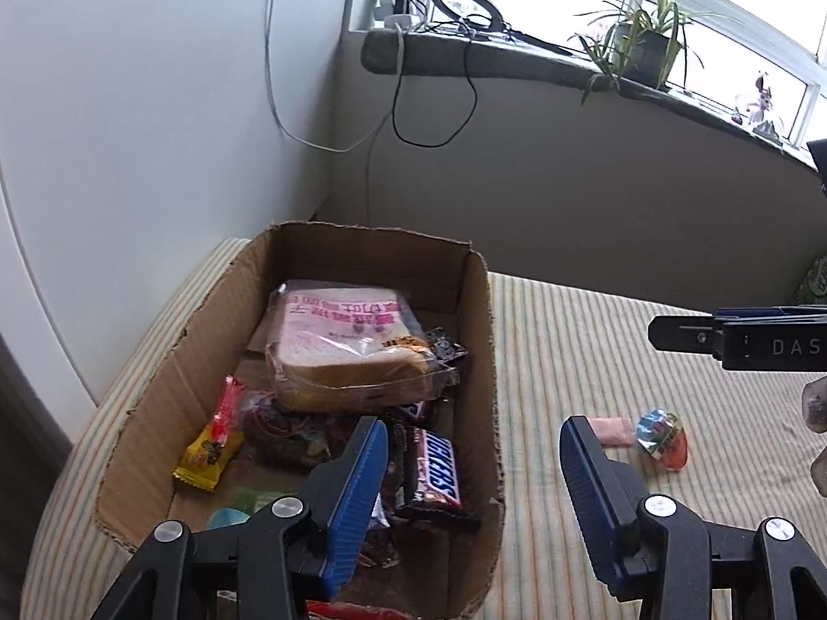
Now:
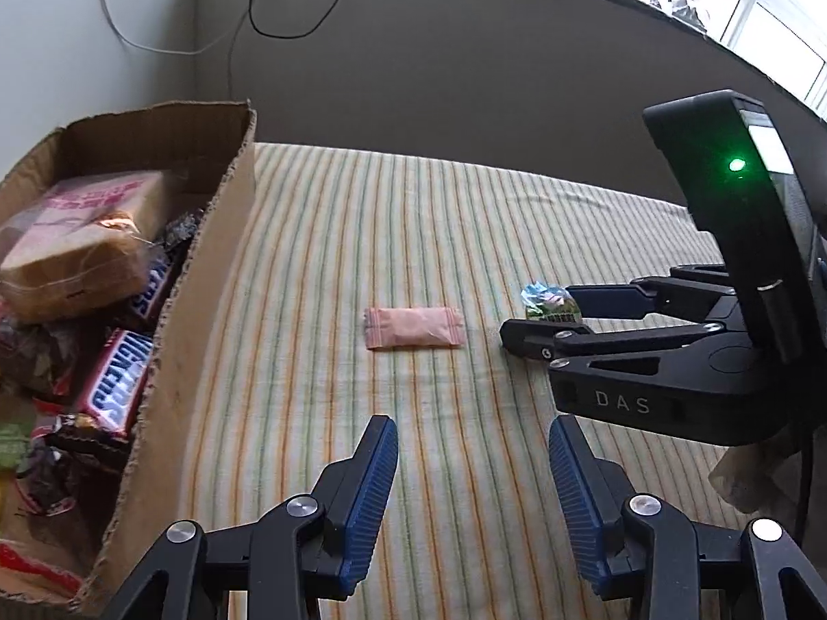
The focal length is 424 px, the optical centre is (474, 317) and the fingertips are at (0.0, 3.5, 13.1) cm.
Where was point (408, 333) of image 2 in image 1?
[600, 435]
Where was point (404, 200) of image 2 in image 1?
[576, 329]
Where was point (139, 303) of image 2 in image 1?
[409, 405]
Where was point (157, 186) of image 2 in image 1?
[407, 308]
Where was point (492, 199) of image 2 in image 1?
[636, 329]
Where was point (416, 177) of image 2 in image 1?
[580, 308]
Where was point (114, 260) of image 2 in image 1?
[417, 377]
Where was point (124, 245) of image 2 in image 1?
[424, 367]
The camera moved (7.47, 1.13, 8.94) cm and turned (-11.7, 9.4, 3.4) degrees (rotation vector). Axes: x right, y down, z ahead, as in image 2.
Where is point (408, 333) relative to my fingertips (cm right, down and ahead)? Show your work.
Same point in image 1: (600, 435)
Lens distortion: too large to triangulate
Depth ≈ 20.1 cm
Right of the camera = (x − centre x) × depth ÷ focal length = (408 − 474) × 20.1 ÷ 424 = -3.1 cm
Down from the camera = (y − centre y) × depth ÷ focal length = (333 − 317) × 20.1 ÷ 424 = 0.8 cm
Offset = (right, down, depth) − fingertips = (-3.1, 0.8, 20.1) − (0.0, 3.5, 13.1) = (-3.1, -2.7, 7.0) cm
If I closed now, would that point be between the fingertips? no
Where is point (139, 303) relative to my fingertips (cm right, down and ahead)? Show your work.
Same point in image 1: (409, 405)
Lens distortion: too large to triangulate
Depth ≈ 14.5 cm
Right of the camera ≈ -14.9 cm
Down from the camera ≈ -0.7 cm
Offset = (right, down, depth) − fingertips = (-14.9, -0.7, 14.5) − (0.0, 3.5, 13.1) = (-14.9, -4.2, 1.4) cm
If I closed now, would that point be between the fingertips? no
